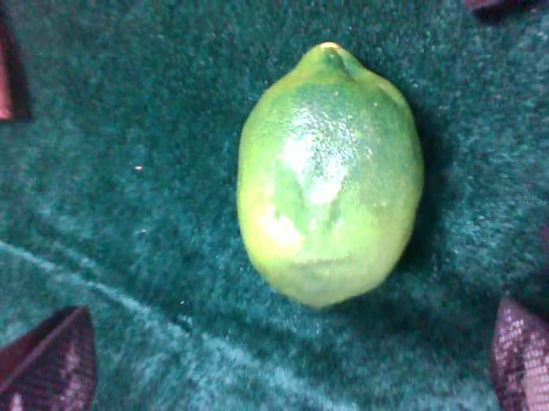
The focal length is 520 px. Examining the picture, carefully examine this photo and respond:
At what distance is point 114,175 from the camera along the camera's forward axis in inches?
8.70

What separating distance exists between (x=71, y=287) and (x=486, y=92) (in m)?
0.200

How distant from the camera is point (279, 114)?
0.491 ft

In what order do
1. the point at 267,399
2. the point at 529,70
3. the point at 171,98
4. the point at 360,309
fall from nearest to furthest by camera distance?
the point at 529,70 < the point at 171,98 < the point at 360,309 < the point at 267,399

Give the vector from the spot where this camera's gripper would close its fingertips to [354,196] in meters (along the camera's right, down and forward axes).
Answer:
(0.019, -0.034, 0.026)

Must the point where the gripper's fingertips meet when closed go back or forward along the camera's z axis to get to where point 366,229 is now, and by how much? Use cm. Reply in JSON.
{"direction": "forward", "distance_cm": 3.1}

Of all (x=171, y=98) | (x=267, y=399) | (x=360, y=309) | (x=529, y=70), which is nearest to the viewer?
(x=529, y=70)

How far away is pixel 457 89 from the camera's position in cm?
18.6

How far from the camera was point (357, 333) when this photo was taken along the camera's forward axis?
236mm

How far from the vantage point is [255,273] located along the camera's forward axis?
0.757 ft

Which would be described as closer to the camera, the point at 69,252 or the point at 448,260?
the point at 448,260

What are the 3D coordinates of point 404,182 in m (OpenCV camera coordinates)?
(0.038, -0.008, 0.150)

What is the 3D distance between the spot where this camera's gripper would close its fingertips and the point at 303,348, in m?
0.130

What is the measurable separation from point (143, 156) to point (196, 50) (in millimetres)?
50

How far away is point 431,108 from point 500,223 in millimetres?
55

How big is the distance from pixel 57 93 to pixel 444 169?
156 millimetres

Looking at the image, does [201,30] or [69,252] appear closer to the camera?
[201,30]

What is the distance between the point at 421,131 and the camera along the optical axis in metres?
0.194

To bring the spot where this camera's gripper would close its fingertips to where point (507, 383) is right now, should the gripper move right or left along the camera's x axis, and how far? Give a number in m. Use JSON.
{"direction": "right", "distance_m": 0.047}

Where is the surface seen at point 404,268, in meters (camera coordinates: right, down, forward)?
(0.056, 0.025, 0.219)

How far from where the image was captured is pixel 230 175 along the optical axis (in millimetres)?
212

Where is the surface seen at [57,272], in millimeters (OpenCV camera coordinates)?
(-102, 30, 247)

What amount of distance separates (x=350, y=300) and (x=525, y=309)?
0.124 metres

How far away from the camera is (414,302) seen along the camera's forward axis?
0.739 ft

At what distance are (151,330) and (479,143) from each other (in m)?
0.170

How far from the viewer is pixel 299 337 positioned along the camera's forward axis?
242mm

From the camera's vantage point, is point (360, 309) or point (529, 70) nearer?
point (529, 70)
